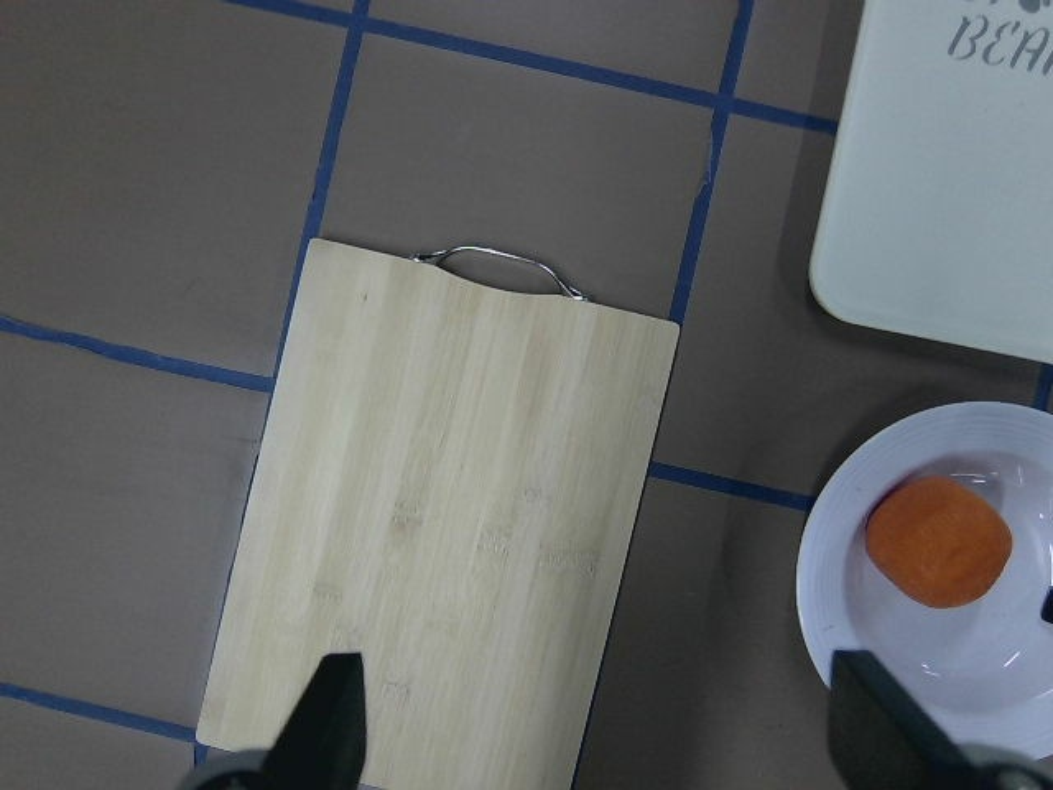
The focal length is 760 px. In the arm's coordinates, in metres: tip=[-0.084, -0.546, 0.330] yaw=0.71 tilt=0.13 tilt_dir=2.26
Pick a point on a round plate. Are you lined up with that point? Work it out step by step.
Round plate: pixel (974, 662)
Spot straight below the gripper: (555, 497)
Error right in the picture ≈ 0.269 m
Error up in the picture ≈ -0.114 m
Picture right, in the arm's axes = (cos(yaw), sin(yaw)) = (cos(0.71), sin(0.71)) = (0.758, 0.652)
Picture up, in the arm's axes = (-sin(yaw), cos(yaw)) = (-0.652, 0.758)
Move = error right * picture right + error up * picture up = 0.269 * (0.758, 0.652) + (-0.114) * (-0.652, 0.758) = (0.278, 0.089) m
New position = tip + move = (-0.084, -0.546) + (0.278, 0.089) = (0.194, -0.457) m
Length of the move = sqrt(0.278^2 + 0.089^2) = 0.292 m
Lined up (within 0.02 m)? 0.292 >= 0.02, so no
